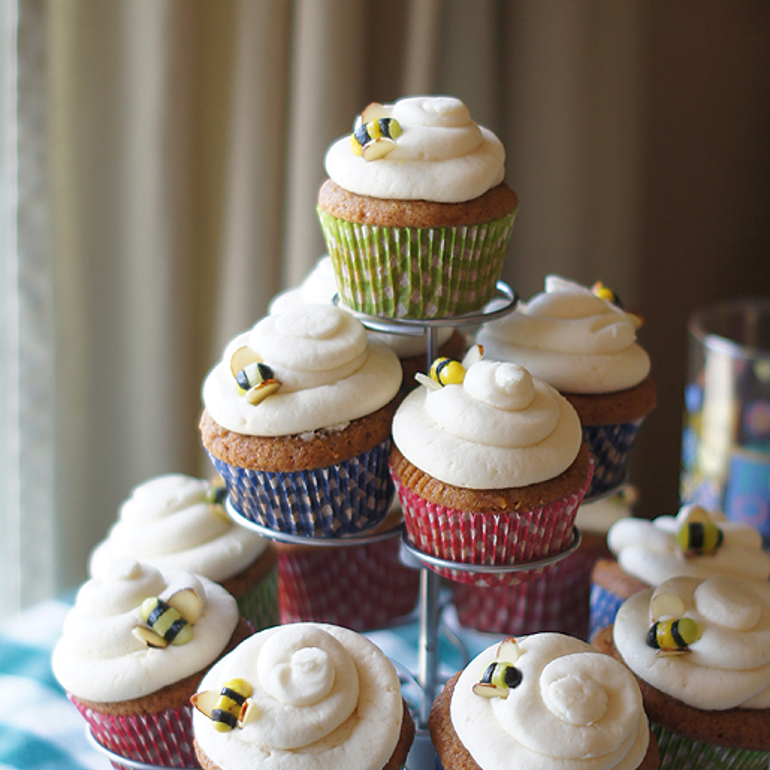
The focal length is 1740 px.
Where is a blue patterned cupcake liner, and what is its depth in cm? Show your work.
Location: (314, 495)
Edge pixels: (229, 498), (392, 492)
Span in pixels = √((392 - 229)² + (498 - 492)²) = 163 px
Physical span ≈ 5.7 cm
Depth = focal length · physical span / span in pixels = 1740 · 5.7 / 163 = 60.8 cm
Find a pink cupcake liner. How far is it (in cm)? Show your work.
Location: (144, 739)
Edge pixels: (69, 698), (195, 754)
Span in pixels = √((195 - 69)² + (754 - 698)²) = 138 px
Physical span ≈ 4.8 cm
Depth = focal length · physical span / span in pixels = 1740 · 4.8 / 138 = 60.5 cm
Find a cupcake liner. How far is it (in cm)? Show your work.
Location: (416, 266)
Edge pixels: (332, 265), (501, 266)
Span in pixels = √((501 - 332)² + (266 - 265)²) = 169 px
Physical span ≈ 5.8 cm
Depth = focal length · physical span / span in pixels = 1740 · 5.8 / 169 = 59.7 cm
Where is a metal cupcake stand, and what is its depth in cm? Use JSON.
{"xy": [423, 748], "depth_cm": 62.1}
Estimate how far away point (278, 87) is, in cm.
85.3
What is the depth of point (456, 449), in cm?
58.0
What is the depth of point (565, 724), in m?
0.559
